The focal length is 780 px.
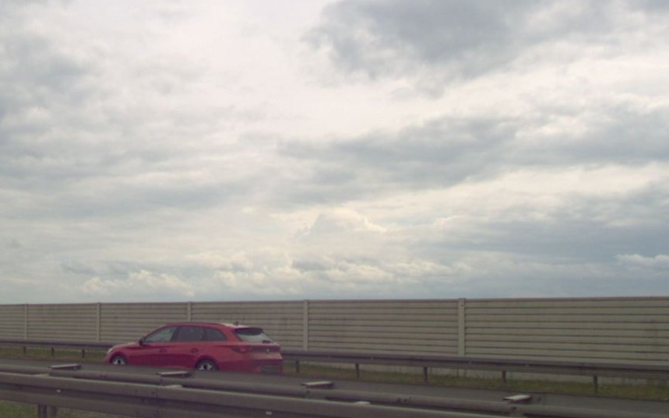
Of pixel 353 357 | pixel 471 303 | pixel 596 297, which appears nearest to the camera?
pixel 353 357

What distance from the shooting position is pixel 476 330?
837 inches

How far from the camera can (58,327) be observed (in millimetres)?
30780

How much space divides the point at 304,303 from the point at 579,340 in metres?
7.96

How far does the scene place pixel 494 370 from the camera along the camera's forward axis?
19.0m

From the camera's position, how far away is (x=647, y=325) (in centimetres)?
1920

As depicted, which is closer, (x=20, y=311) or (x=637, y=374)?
(x=637, y=374)

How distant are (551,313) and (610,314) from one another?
4.29ft

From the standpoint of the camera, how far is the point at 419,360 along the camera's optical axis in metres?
20.0

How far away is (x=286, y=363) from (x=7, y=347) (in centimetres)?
1959

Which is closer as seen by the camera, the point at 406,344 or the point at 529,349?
the point at 529,349

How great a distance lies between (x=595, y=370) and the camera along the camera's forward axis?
58.8 ft

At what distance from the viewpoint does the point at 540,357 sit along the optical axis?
800 inches

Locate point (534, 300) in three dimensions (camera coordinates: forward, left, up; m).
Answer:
(20.56, -4.87, -2.29)

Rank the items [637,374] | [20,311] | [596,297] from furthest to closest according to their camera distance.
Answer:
[20,311] → [596,297] → [637,374]

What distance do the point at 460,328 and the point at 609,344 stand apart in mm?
3592

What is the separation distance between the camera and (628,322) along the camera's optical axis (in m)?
19.4

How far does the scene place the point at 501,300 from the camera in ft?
68.9

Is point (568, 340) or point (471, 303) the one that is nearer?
point (568, 340)

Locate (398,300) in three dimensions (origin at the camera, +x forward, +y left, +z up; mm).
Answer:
(22580, -1749, -2571)

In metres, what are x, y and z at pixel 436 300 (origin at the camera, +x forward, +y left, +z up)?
(21.95, -2.70, -2.48)

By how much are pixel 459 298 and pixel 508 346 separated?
1.72m

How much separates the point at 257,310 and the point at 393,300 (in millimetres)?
4864
